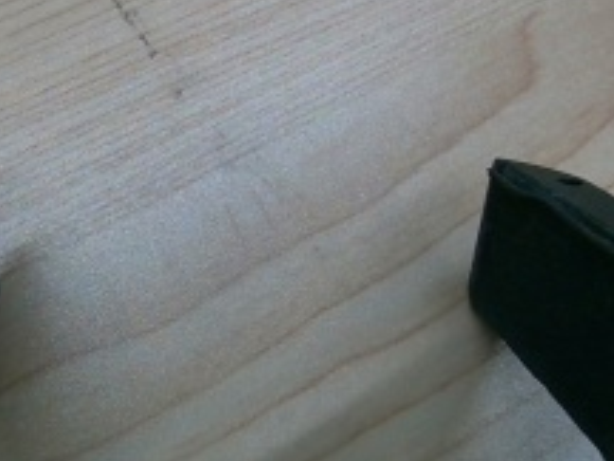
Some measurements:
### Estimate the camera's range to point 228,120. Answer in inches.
4.4 in.

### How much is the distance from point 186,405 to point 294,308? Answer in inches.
0.9 in.

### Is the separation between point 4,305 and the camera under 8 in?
Yes.

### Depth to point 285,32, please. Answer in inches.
4.8 in.

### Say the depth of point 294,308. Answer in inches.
4.0 in.

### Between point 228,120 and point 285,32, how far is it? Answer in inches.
0.9 in.

